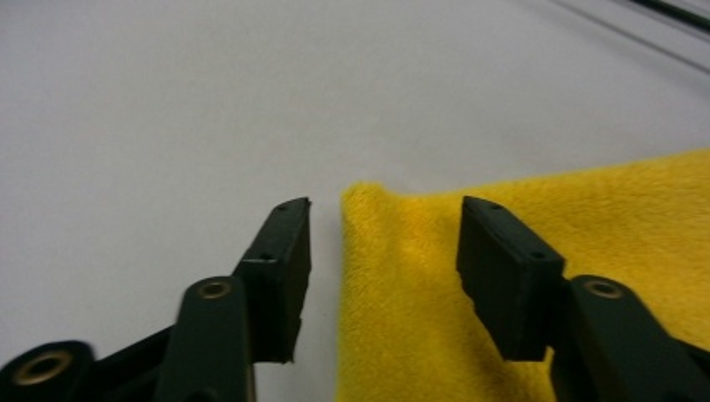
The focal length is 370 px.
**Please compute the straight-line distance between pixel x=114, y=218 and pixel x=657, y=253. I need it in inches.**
7.5

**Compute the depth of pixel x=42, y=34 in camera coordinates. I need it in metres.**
0.207

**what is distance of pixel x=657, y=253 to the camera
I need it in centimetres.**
10.8

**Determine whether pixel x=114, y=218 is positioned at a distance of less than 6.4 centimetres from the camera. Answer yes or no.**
No.

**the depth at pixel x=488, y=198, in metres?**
0.123

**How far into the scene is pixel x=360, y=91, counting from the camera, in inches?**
6.6

